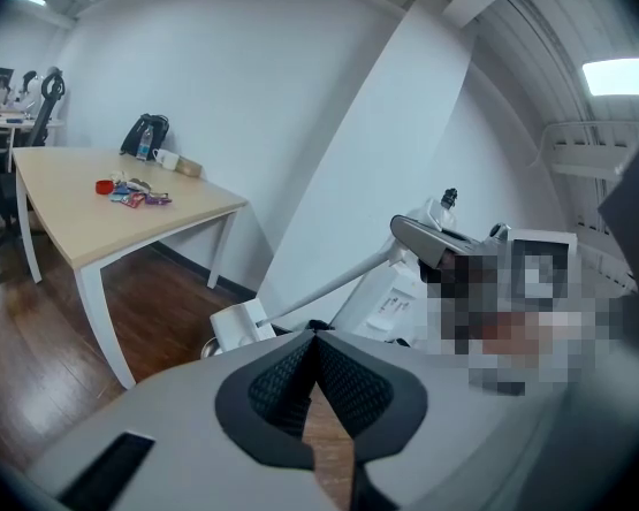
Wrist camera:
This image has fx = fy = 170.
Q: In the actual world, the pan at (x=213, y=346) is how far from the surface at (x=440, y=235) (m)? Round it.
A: Approximately 0.89 metres.
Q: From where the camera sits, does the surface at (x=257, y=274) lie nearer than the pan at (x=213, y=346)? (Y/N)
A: N
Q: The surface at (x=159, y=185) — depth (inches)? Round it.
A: 23 inches or so.
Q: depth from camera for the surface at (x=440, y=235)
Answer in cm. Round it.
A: Looks like 16 centimetres.
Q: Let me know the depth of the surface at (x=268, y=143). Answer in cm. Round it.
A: The surface at (x=268, y=143) sits about 96 centimetres away.
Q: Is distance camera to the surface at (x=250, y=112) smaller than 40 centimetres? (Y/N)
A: N
